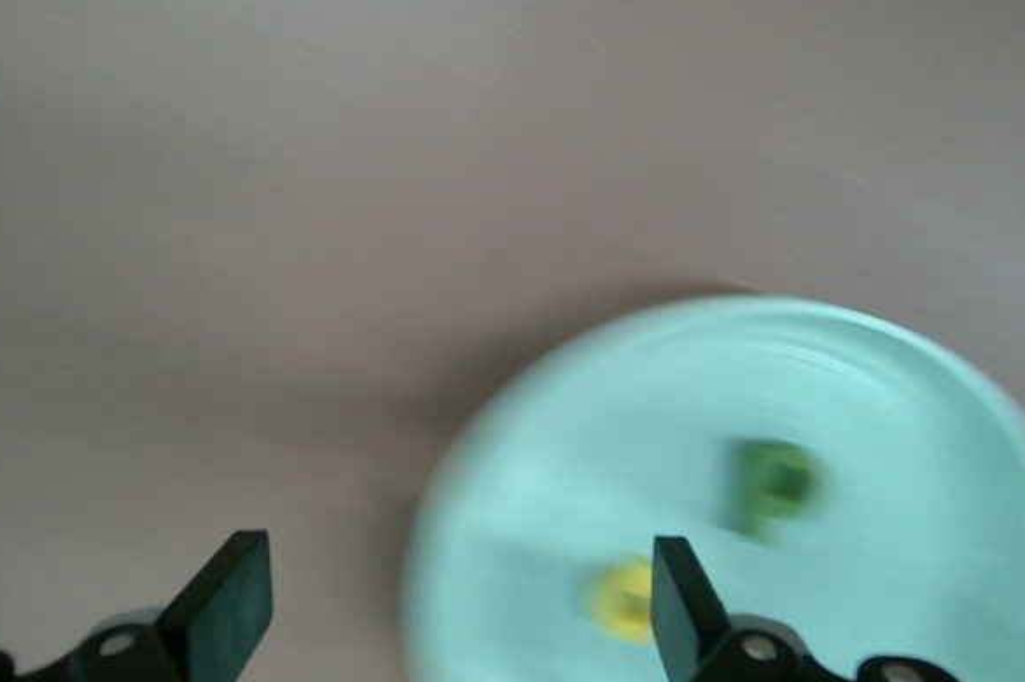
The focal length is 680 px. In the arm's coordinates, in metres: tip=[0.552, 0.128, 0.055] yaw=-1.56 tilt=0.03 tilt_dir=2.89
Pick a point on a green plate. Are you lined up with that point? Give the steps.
Green plate: at (926, 410)
Spot straight below the gripper: (475, 486)
Gap right in the image ≈ 0.141 m
Gap up in the image ≈ 0.018 m
Image right, in the arm's axes = (cos(yaw), sin(yaw)) = (cos(-1.56), sin(-1.56)) = (0.011, -1.000)
Image up, in the arm's axes = (-sin(yaw), cos(yaw)) = (1.000, 0.011)
Move = gap right * image right + gap up * image up = 0.141 * (0.011, -1.000) + 0.018 * (1.000, 0.011) = (0.020, -0.141) m
Target = tip + move = (0.552, 0.128) + (0.020, -0.141) = (0.572, -0.013) m
Distance to move = sqrt(0.020^2 + (-0.141)^2) = 0.142 m
Lined up (within 0.02 m)? 0.142 >= 0.02, so no
